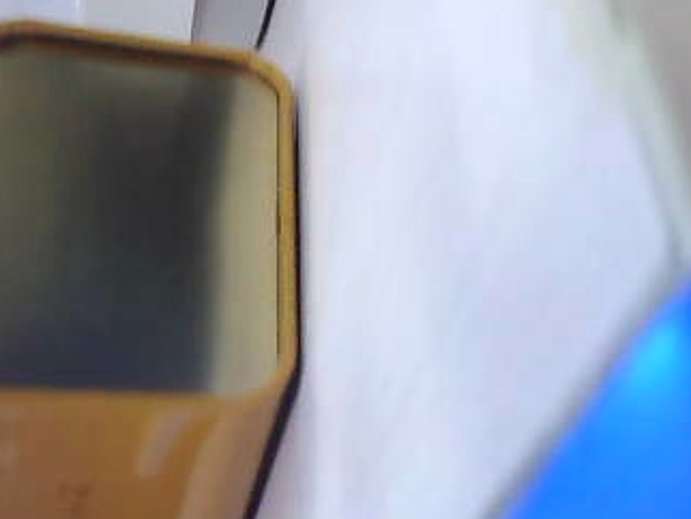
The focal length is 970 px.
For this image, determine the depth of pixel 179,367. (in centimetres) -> About 15.9 centimetres.
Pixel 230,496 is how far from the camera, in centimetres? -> 18.4 centimetres.
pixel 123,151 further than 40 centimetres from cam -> no
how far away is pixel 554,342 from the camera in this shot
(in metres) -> 0.063 metres, roughly.
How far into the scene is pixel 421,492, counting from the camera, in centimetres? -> Maybe 9.1 centimetres.
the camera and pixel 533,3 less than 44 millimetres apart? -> no
